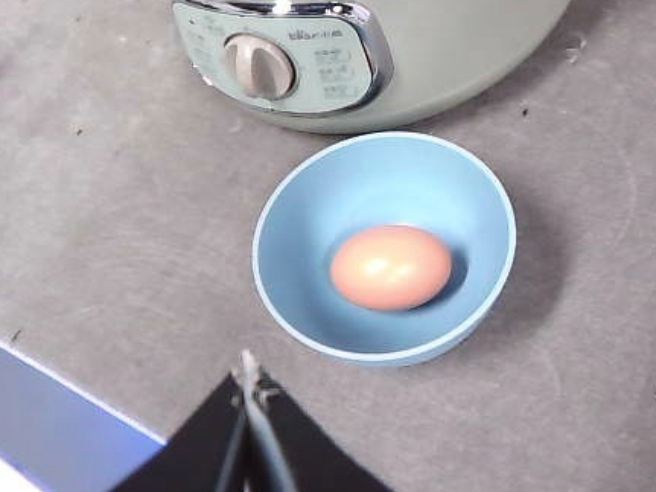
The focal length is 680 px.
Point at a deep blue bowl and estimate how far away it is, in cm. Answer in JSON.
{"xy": [286, 235], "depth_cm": 35.5}
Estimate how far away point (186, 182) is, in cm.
44.5
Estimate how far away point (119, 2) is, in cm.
55.9
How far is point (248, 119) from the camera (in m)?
0.454
